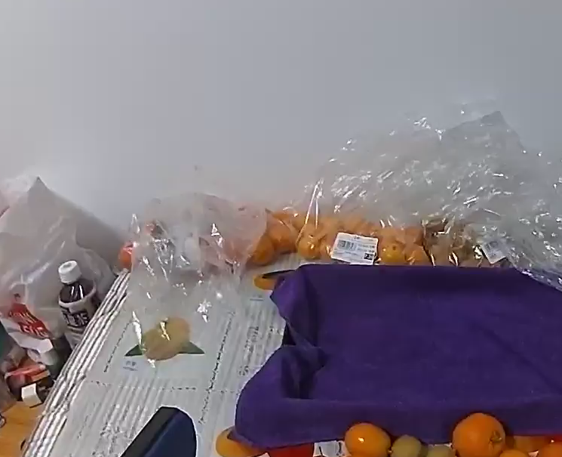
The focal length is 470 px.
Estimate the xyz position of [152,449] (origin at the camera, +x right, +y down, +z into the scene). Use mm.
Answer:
(-30, 46, 91)

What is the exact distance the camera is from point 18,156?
28.59 inches

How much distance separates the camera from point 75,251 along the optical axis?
0.656m

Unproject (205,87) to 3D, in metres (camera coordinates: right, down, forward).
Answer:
(-0.114, -0.200, 0.640)

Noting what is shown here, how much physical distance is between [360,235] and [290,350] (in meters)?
0.224

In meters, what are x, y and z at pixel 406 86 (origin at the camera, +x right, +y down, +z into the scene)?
(0.164, -0.198, 0.600)

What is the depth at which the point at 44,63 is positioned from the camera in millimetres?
647

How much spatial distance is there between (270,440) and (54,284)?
41.9cm

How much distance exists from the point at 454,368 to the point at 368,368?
84 mm

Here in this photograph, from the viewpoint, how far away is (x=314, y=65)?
0.607 metres

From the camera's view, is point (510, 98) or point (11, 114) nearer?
point (510, 98)

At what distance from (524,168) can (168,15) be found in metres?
0.522

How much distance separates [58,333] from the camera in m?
0.636

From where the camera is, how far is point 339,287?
1.705 ft

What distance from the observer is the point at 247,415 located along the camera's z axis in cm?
36.6

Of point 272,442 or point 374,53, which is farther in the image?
point 374,53

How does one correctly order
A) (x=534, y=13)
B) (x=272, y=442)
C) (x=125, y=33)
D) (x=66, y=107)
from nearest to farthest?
(x=272, y=442) → (x=534, y=13) → (x=125, y=33) → (x=66, y=107)

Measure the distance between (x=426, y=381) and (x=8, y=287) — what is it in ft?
1.950

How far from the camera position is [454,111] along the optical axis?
23.77 inches

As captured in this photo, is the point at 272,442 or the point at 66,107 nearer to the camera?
the point at 272,442

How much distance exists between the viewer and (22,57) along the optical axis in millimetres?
646

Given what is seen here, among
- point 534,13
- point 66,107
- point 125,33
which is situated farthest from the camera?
point 66,107

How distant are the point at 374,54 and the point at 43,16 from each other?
0.520 metres
